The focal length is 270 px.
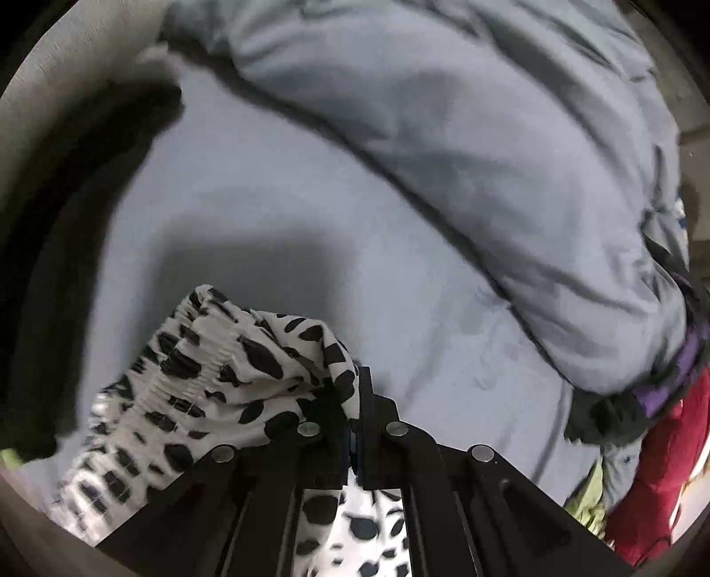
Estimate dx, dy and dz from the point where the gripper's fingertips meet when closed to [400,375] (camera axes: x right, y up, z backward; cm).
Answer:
(2.6, -0.5, -0.8)

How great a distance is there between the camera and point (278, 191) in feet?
0.42

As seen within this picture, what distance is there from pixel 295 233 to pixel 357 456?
0.331 feet

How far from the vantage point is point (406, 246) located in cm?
14.9

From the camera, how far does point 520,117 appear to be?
0.333 feet

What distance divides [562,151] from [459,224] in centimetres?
8.4

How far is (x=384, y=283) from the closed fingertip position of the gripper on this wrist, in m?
0.05

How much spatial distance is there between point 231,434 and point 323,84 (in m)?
0.17

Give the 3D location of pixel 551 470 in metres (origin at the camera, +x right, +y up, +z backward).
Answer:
(0.213, -0.182, -0.190)

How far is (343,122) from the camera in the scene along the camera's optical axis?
0.433 feet

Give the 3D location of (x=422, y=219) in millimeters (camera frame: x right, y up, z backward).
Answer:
(42, 49, -156)

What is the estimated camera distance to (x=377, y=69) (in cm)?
10.2

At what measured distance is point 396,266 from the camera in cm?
14.5

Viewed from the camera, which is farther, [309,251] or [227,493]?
[309,251]

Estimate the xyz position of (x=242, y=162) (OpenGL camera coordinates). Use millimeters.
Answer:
(-57, 72, -121)

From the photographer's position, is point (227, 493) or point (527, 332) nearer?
point (227, 493)

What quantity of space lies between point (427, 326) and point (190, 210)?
139mm

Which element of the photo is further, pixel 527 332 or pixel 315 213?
pixel 527 332

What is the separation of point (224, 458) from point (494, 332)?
0.17 m

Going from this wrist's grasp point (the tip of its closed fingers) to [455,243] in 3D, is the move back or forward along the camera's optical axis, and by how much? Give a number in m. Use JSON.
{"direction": "forward", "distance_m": 0.033}

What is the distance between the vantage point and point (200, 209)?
0.366 ft

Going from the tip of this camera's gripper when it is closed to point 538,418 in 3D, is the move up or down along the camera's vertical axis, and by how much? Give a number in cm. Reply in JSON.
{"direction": "down", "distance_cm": 6.8}

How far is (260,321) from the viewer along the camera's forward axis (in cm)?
10.6

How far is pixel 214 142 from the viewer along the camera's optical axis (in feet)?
0.38

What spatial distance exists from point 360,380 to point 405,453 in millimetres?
40

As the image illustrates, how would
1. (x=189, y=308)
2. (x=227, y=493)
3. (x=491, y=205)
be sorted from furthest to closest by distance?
(x=491, y=205) > (x=189, y=308) > (x=227, y=493)

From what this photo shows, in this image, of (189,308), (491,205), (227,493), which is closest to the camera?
(227,493)
